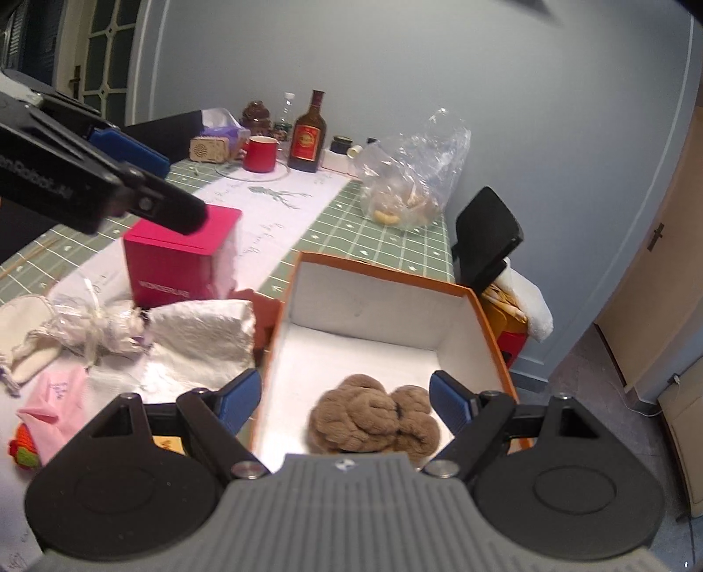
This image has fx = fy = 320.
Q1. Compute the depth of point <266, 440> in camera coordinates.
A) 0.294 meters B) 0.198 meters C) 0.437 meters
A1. A

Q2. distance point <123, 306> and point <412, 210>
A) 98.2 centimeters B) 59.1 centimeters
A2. B

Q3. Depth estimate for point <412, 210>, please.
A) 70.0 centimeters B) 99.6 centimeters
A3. A

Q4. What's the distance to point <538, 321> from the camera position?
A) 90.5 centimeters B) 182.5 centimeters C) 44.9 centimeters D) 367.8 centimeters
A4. A

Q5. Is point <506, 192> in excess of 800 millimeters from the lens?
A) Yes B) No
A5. A

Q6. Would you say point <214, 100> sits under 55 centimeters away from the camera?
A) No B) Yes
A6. A

